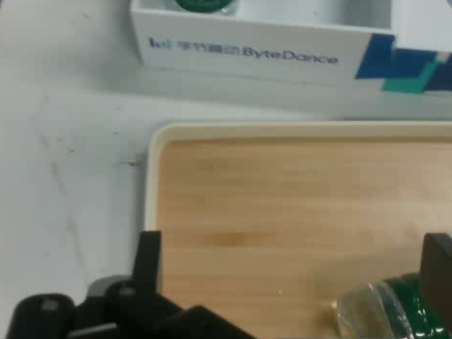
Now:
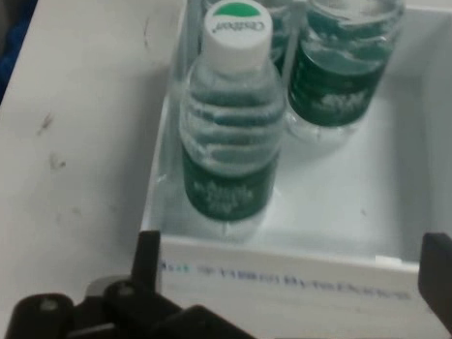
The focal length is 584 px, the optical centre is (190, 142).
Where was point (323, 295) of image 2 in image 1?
[275, 67]
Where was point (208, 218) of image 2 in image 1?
[187, 10]
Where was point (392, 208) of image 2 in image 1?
[339, 10]
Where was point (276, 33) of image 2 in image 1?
out of view
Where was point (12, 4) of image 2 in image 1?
out of view
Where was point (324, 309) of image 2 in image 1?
[278, 83]
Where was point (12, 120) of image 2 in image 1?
out of view
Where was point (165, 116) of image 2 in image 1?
out of view
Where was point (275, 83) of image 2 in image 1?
out of view
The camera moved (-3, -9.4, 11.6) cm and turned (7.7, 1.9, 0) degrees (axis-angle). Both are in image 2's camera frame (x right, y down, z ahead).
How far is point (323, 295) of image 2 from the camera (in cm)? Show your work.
Same point in image 1: (275, 67)
Lens distortion: small
Without the rotation = (275, 67) rotated by (-7.7, -1.9, 0) degrees = (255, 146)
Disparity in y = 146 − 295 = -149 px
Pixels from centre = 146 − 142 = 4 px
Depth = (focal length × move down − pixels from centre × move ahead) ÷ disparity = (584 × (-9.4) − 4 × 11.6) ÷ (-149) = (-5489.6 − 46.4) ÷ (-149) = -5536 ÷ (-149) = 37.2 cm
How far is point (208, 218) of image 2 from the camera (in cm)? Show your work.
Same point in image 1: (187, 10)
Lens distortion: small
Without the rotation = (187, 10) rotated by (-7.7, -1.9, 0) degrees = (168, 90)
Disparity in y = 90 − 218 = -128 px
Pixels from centre = 90 − 142 = -52 px
Depth = (focal length × move down − pixels from centre × move ahead) ÷ disparity = (584 × (-9.4) − (-52) × 11.6) ÷ (-128) = (-5489.6 − (-603.2)) ÷ (-128) = -4886.4 ÷ (-128) = 38.2 cm
